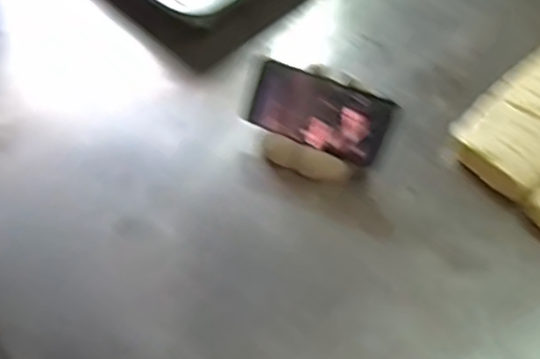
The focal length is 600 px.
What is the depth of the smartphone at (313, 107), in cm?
66.4
